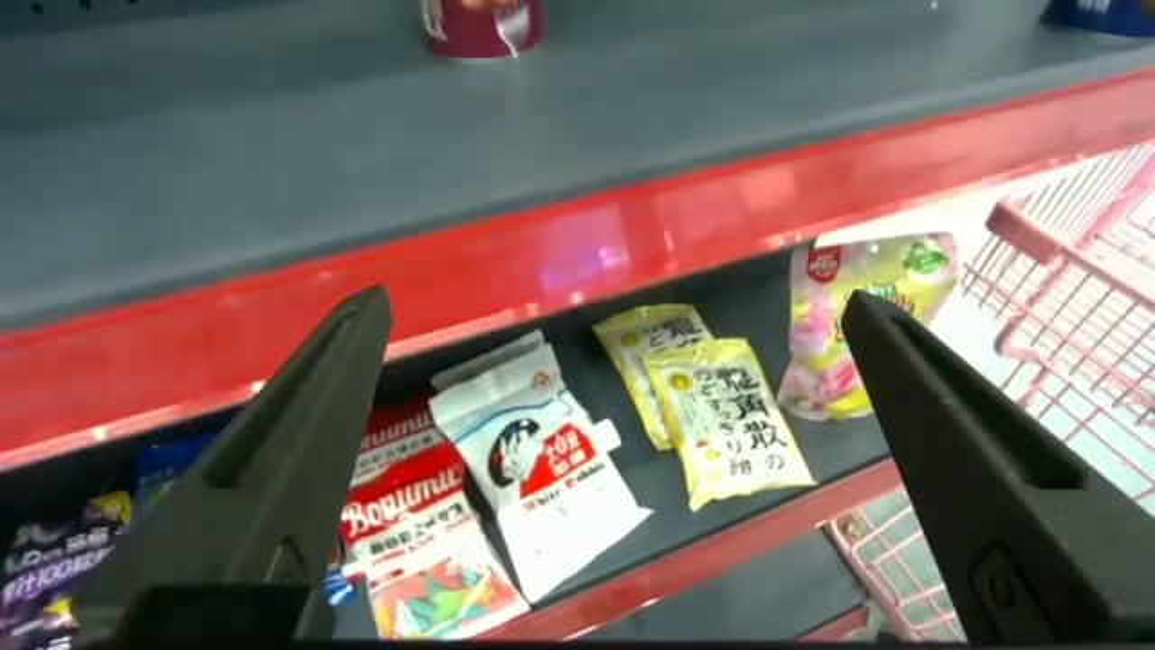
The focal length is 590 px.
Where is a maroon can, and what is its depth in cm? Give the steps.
Pixel: (495, 33)
Opposite edges: (426, 30), (540, 30)
Size in pixels = 540 - 426 = 114 px
Physical size ≈ 6.1 cm
Depth = focal length · physical size / size in pixels = 590 · 6.1 / 114 = 31.6 cm
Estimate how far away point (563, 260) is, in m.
0.22
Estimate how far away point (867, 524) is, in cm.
97.1
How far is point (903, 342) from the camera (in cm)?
10.9
